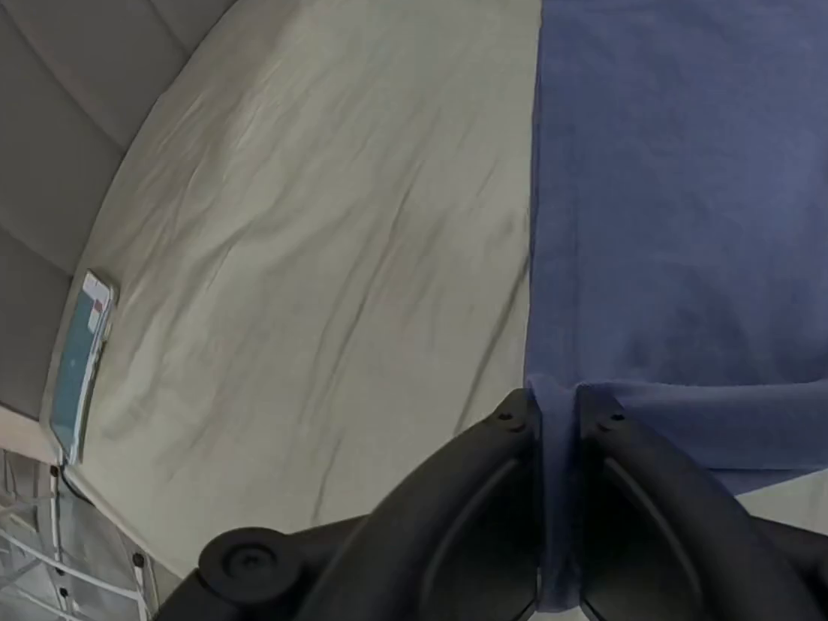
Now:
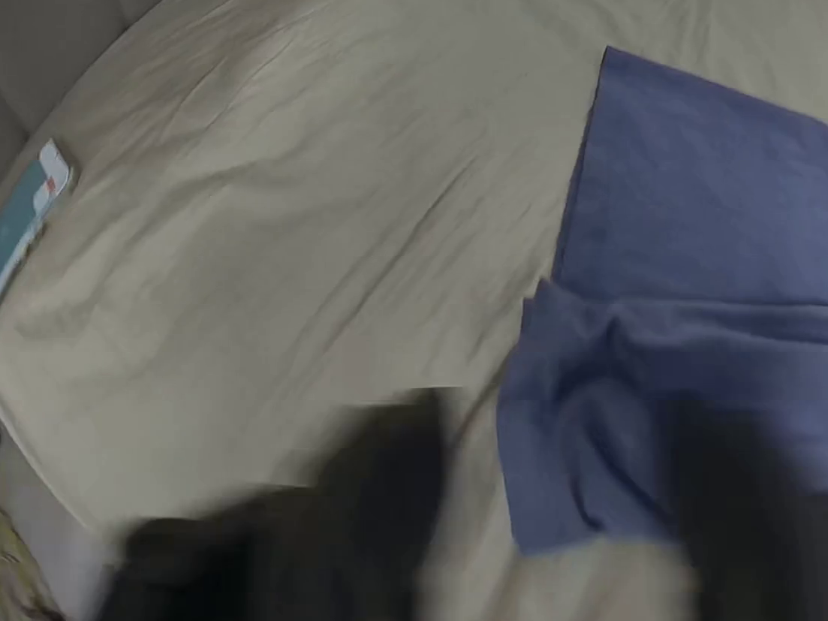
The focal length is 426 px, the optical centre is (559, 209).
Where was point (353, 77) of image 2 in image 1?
[316, 114]
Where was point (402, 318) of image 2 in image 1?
[400, 306]
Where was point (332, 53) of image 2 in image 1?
[294, 101]
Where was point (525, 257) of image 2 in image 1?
[500, 216]
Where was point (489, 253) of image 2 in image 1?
[465, 221]
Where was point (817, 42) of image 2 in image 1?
out of view
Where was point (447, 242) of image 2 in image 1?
[425, 224]
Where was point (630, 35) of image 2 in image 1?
out of view
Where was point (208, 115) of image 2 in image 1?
[207, 196]
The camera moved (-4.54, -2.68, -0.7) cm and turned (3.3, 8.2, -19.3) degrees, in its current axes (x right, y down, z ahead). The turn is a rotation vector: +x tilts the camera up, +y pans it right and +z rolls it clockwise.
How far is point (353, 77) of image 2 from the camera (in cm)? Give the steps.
Same point in image 1: (316, 114)
Lens distortion: too large to triangulate
Depth ≈ 27.2 cm
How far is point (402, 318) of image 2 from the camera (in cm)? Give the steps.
Same point in image 1: (400, 306)
Lens distortion: too large to triangulate
Depth ≈ 19.3 cm
